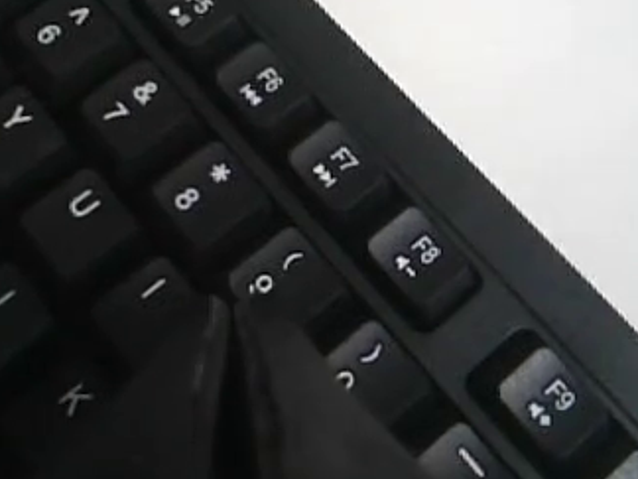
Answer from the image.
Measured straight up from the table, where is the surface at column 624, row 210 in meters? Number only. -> 0.000
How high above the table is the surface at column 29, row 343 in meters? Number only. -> 0.023
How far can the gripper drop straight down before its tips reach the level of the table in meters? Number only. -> 0.049
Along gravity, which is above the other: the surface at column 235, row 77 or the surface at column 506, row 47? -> surface at column 235, row 77
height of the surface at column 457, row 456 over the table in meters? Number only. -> 0.022
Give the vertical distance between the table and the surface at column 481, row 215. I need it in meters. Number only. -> 0.021
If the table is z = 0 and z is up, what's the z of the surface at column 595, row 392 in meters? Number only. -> 0.022
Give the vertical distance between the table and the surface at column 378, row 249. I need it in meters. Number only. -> 0.025
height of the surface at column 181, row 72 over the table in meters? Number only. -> 0.022
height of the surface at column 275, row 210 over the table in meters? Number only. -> 0.023
